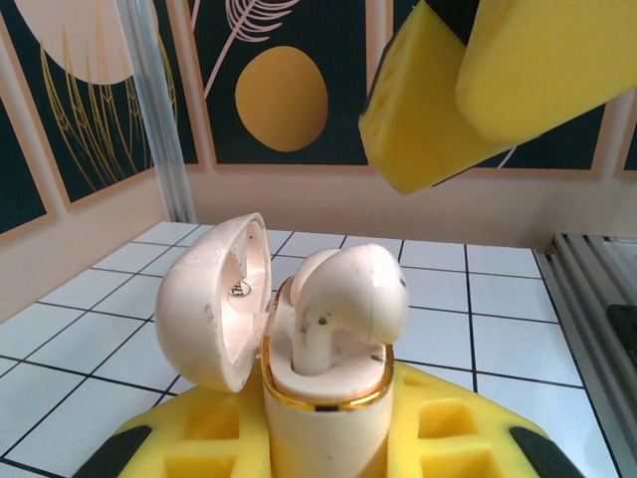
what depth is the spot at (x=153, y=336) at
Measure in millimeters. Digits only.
485
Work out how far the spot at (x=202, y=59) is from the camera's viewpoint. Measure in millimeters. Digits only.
712
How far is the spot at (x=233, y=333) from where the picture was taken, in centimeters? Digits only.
8.0
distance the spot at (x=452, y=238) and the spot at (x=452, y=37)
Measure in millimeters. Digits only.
632
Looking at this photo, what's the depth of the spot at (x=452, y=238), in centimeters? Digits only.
71.6
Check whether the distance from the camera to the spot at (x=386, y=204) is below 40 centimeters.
no
